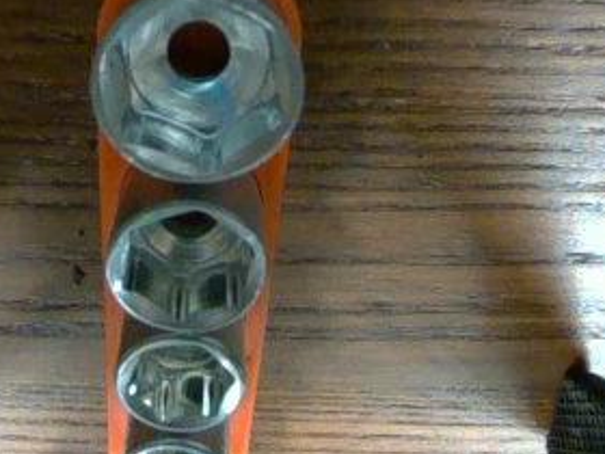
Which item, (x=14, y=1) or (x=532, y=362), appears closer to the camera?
(x=14, y=1)

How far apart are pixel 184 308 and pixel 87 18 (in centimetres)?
3.1

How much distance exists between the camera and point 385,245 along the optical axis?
8.7 centimetres

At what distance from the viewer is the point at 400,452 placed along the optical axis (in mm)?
107

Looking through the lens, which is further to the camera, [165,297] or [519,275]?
[519,275]

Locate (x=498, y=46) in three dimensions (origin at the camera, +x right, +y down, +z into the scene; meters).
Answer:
(0.020, -0.019, 0.075)

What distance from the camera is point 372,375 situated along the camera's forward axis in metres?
0.098

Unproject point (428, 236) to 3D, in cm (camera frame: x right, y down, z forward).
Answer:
(1.5, 0.1, 8.7)

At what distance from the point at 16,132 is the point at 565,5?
59mm

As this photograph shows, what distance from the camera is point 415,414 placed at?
103mm

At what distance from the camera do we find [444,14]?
72 millimetres

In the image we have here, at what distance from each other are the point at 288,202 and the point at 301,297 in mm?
14

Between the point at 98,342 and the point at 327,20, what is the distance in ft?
0.166

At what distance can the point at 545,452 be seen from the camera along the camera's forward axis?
0.358 ft

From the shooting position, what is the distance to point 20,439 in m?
0.099

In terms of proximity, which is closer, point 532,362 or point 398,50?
point 398,50

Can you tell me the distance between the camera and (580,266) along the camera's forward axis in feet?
0.299

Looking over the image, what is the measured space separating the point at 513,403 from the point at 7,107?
7.7 cm

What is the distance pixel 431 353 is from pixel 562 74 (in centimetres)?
4.0

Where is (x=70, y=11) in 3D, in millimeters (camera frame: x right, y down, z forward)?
(-24, -22, 68)

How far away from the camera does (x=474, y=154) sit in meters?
0.081
